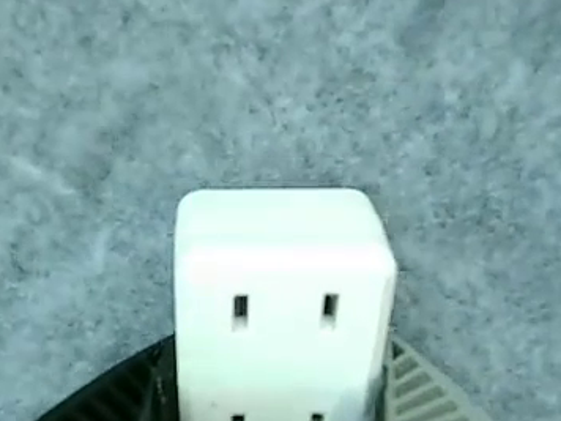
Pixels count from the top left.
Question: The point at (290, 330) — depth? Give it in meters. Round it.
Answer: Around 0.10 meters

Question: Tell me how far into the scene the point at (355, 355) sits, measured from the camera. Give it in meters. Round it.
Answer: Around 0.11 meters

Question: Guess how far the point at (73, 363) is from the lens. Give it in meters. Round it.
Answer: Around 0.13 meters

Question: How far away from the viewer does the point at (256, 115) sit? Give it in meters. Round it.
Answer: Around 0.11 meters

Question: Need depth of the point at (169, 256) from the camera. Give it in meters. Round it.
Answer: Around 0.12 meters

Question: What's the distance to the point at (482, 379) from the camera position? Give it in meters. Round it.
Answer: Around 0.13 meters

Question: is the camera less than 0.08 meters away from the point at (93, 245)
Return a boolean.
Answer: False

